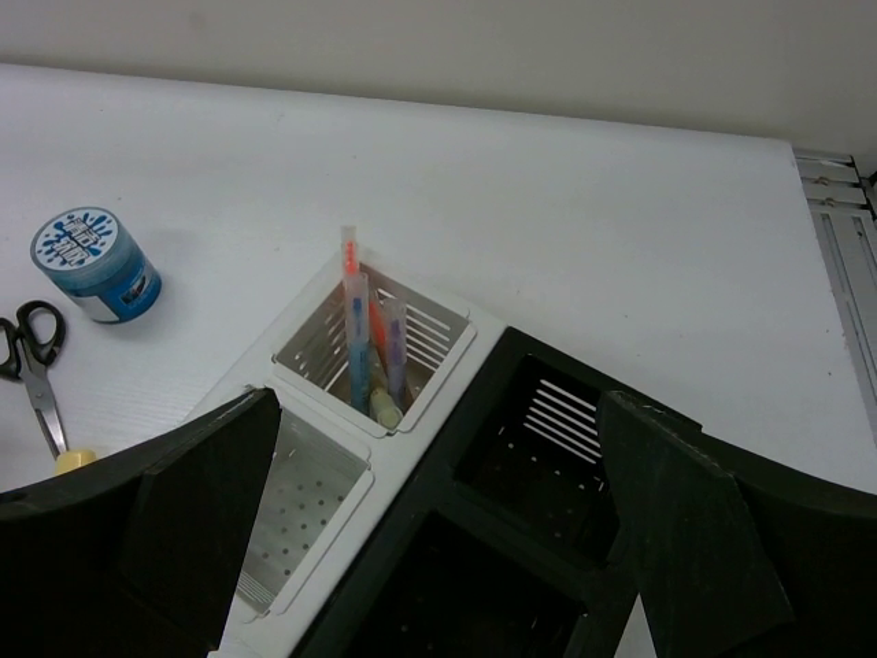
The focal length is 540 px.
(1) To drag the white organizer at (x=339, y=453) across to the blue tin at (x=84, y=250), does it go up or down in the image?
Solution: up
(2) Taking the blue tin at (x=84, y=250) as the fixed target, in which direction, right or left, must the white organizer at (x=339, y=453) travel within the frame?
Solution: left
(3) Is 9 centimetres forward too short, in the sense that the gripper's fingertips would stop short of the blue tin at (x=84, y=250)? Yes or no?
Solution: yes
